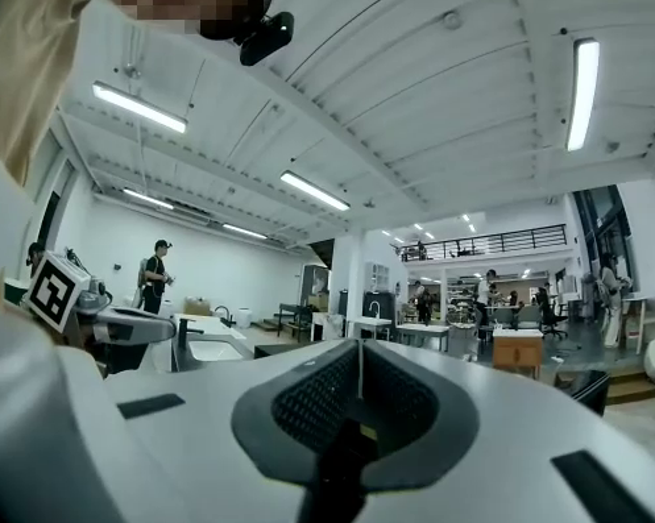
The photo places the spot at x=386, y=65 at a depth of 1.05 meters.
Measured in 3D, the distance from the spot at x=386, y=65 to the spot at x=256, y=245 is 4.95 meters.
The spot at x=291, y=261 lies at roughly 5.55 meters from the camera.
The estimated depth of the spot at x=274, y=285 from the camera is 5.38 meters.
